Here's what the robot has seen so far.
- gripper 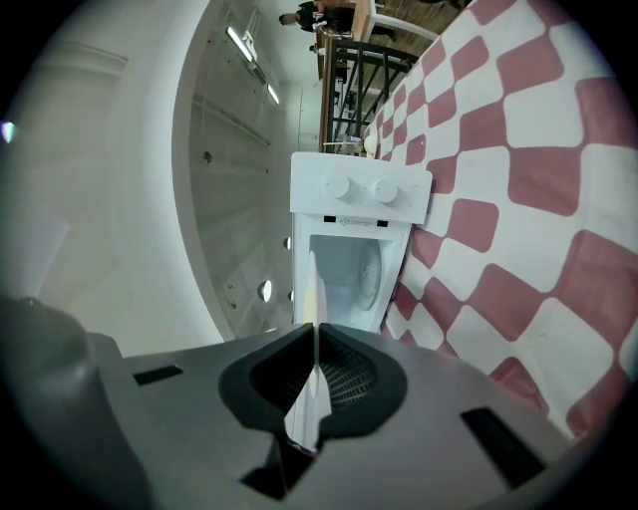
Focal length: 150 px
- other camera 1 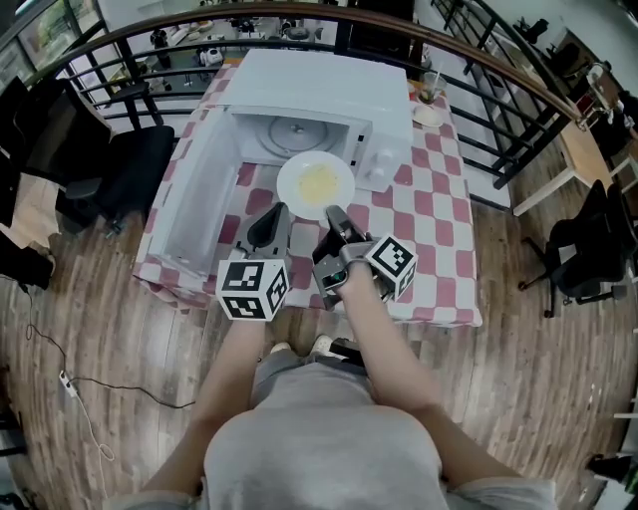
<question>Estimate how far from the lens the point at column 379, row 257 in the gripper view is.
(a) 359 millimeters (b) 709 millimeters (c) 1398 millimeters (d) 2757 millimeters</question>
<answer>a</answer>
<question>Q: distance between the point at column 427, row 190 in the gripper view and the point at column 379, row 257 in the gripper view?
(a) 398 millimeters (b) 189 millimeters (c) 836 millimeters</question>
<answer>b</answer>
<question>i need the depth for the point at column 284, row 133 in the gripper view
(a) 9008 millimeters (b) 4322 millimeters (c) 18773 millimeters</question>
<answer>b</answer>
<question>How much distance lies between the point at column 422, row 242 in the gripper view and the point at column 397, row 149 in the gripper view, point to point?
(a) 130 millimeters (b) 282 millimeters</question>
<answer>b</answer>
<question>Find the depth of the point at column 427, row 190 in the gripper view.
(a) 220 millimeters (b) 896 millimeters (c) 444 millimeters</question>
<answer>a</answer>
